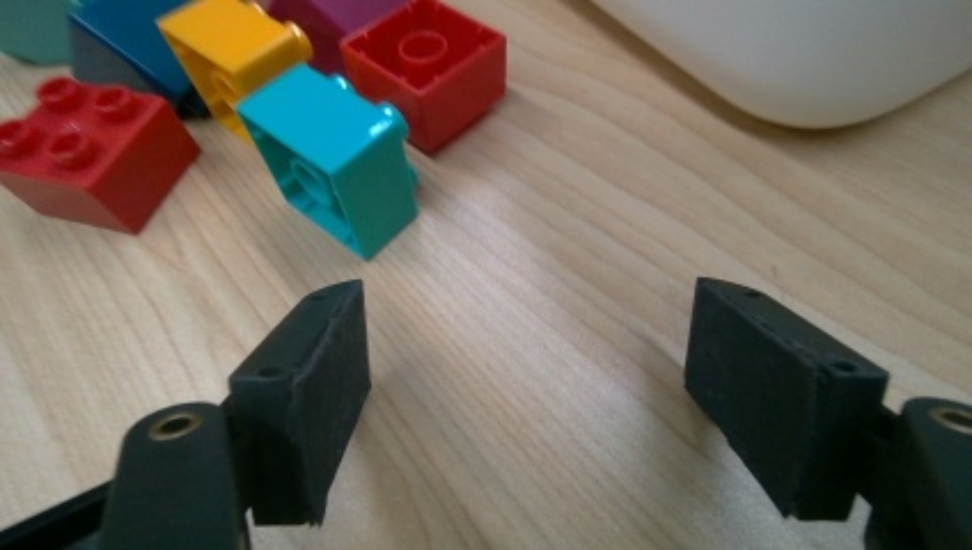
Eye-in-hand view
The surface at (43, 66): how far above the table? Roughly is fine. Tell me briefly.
The surface at (43, 66) is 0 cm above the table.

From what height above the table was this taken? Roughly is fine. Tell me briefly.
The camera is 10 cm above the table.

